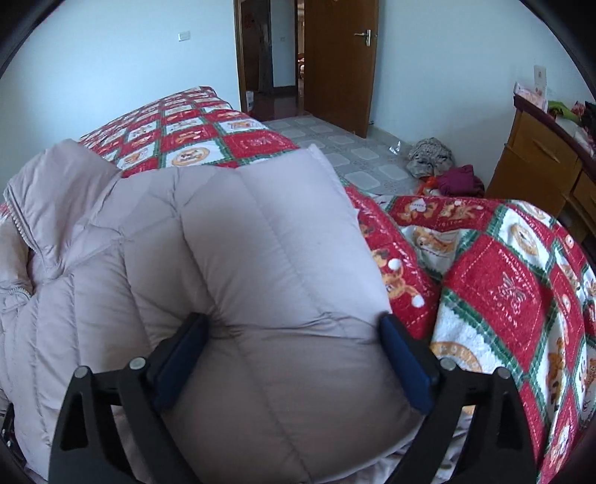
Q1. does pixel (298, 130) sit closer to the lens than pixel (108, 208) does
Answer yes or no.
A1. no

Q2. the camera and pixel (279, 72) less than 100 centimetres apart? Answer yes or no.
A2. no

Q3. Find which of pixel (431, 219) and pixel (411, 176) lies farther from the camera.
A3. pixel (411, 176)

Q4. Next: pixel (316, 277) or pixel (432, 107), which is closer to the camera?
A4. pixel (316, 277)

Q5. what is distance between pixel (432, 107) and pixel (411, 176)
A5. 56.1 centimetres

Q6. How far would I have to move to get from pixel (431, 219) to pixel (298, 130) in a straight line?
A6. 195.9 centimetres

